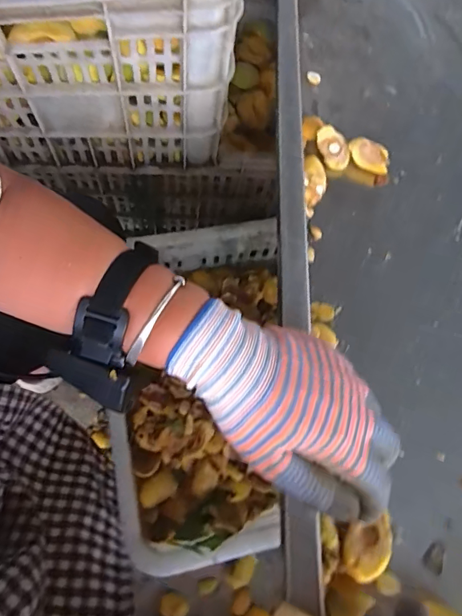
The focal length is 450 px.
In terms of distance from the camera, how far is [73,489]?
0.506m

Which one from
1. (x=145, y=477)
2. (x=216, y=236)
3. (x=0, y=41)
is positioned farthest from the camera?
(x=216, y=236)

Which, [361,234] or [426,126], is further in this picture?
[426,126]

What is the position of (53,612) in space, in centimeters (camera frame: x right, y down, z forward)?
(-16.3, 26.5, 43.3)

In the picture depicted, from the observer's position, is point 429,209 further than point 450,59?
No

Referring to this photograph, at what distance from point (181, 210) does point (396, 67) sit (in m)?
0.406

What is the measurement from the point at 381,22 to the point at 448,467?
1.721 feet

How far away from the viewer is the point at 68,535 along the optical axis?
47.2cm

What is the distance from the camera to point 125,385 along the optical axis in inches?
12.74

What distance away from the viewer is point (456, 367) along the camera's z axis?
0.419m

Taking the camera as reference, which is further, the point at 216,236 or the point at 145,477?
the point at 216,236

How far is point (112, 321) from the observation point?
0.970ft

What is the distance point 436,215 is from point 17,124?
47.9 centimetres

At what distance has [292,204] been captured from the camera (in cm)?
40.0

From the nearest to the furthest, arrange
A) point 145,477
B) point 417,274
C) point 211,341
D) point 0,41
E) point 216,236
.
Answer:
point 211,341
point 0,41
point 417,274
point 145,477
point 216,236

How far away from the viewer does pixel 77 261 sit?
324mm

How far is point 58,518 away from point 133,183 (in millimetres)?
471

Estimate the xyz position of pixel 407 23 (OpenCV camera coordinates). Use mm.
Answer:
(230, -380, 560)

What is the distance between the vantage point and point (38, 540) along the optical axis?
41.7 cm

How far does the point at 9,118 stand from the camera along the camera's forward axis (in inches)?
18.52

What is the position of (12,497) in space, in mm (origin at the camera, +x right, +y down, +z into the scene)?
(-216, 178, 448)

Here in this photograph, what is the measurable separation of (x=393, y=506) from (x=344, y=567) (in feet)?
0.193

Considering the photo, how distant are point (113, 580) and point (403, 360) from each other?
342 millimetres
